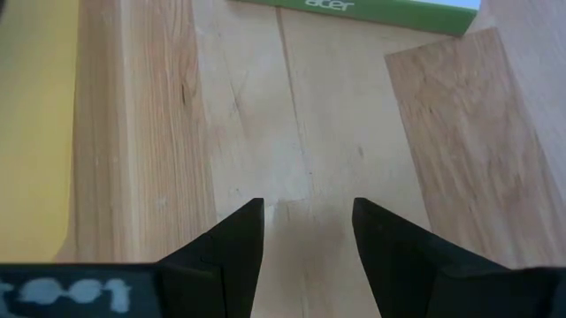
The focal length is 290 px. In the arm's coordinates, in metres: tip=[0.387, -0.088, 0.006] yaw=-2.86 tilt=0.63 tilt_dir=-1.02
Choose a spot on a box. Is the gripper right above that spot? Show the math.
Box: at (435, 16)
Spot straight below the gripper: (314, 213)
Gap right in the picture ≈ 0.055 m
Gap up in the picture ≈ 0.079 m
Picture right, in the arm's axes = (cos(yaw), sin(yaw)) = (cos(-2.86), sin(-2.86)) = (-0.961, -0.278)
Picture up, in the arm's axes = (-sin(yaw), cos(yaw)) = (0.278, -0.961)
Move = gap right × picture right + gap up × picture up = 0.055 × (-0.961, -0.278) + 0.079 × (0.278, -0.961) = (-0.031, -0.091) m
Goal = tip + move = (0.387, -0.088) + (-0.031, -0.091) = (0.356, -0.179) m
Distance to move = √((-0.031)² + (-0.091)²) = 0.096 m
Lined up (within 0.02 m)? 0.096 ≥ 0.02, so no
